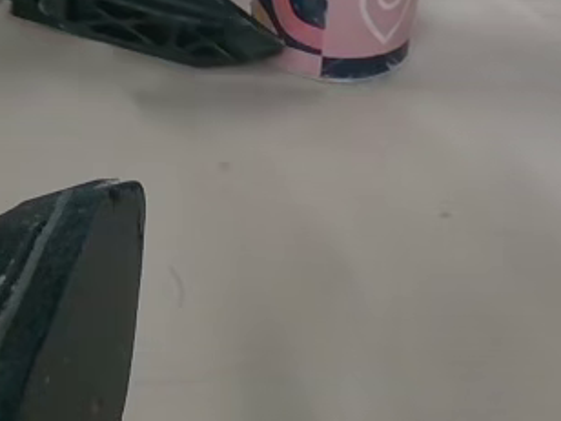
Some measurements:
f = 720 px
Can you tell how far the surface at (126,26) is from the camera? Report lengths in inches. 9.9in.
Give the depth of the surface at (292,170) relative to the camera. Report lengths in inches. 9.5in.
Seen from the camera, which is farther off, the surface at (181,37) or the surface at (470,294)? The surface at (181,37).
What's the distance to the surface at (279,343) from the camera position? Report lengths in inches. 7.4in.
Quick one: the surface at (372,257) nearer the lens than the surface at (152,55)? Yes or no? Yes.
